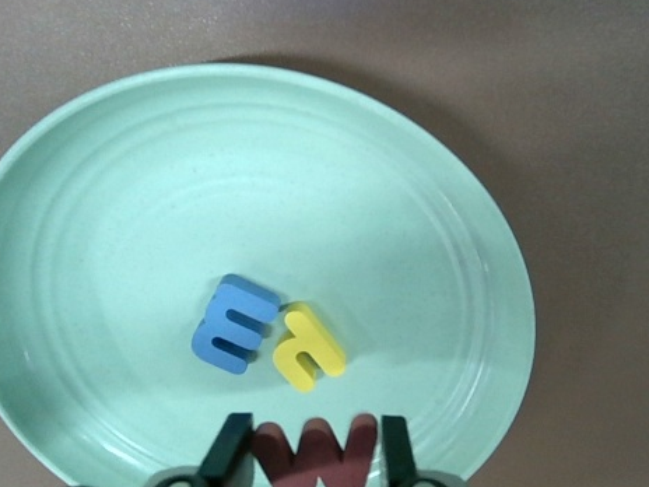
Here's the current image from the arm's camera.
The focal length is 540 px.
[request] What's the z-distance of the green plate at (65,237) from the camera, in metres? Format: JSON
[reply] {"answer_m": 0.194}
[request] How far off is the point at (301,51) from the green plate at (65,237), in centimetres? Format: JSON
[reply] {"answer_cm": 10.5}
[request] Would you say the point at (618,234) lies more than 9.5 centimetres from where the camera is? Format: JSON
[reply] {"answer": true}
